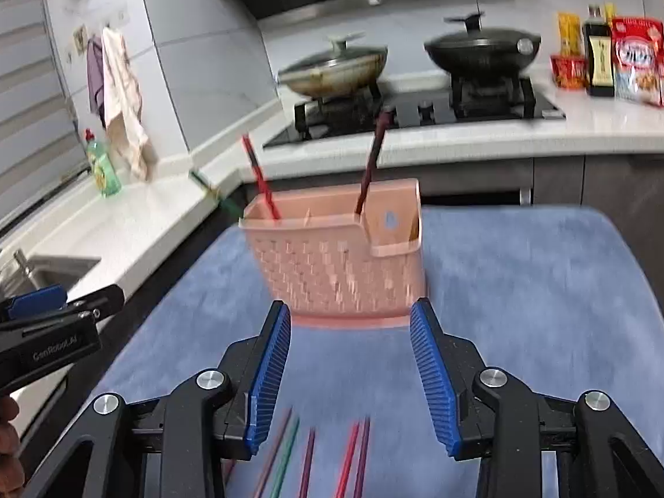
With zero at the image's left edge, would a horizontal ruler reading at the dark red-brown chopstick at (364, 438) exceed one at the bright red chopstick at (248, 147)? yes
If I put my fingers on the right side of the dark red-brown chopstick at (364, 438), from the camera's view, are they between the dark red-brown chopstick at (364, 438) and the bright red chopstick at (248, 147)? no
